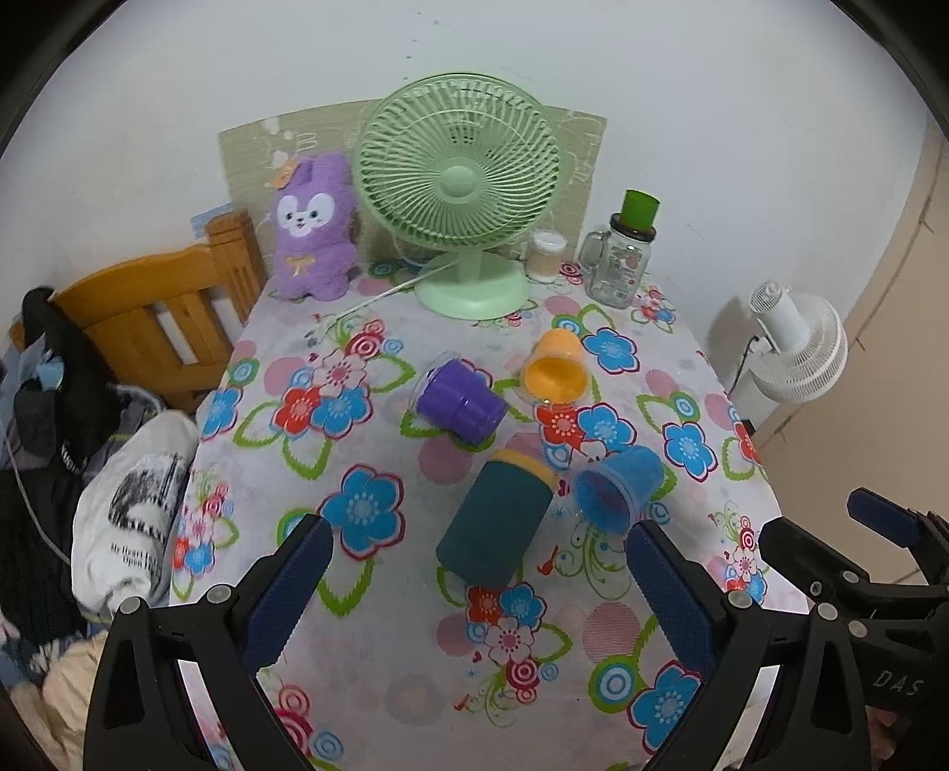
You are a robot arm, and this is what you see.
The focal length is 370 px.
Input: Which direction, left or right from the camera's perspective, does the green lid at (640, 210) travel if someone pushes it directly toward the purple plush at (312, 228)? Format: JSON
Output: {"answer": "left"}
Input: From the camera's viewpoint, would 'go left of the cotton-swab jar at (546, 254)' be a good hint for finding the purple plush at (312, 228)? Format: JSON
Output: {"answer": "yes"}
Input: If the box drawn around the green lid at (640, 210) is expanded until it covers the green desk fan at (459, 196) too, which vertical edge of the box stays where it was, the right or left one? Format: JSON
Output: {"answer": "right"}
Input: If the camera focused exactly on the purple cup at (459, 400), would the cotton-swab jar at (546, 254) be blurred because it lies behind the focus or in front of the focus? Format: JSON
Output: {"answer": "behind the focus"}
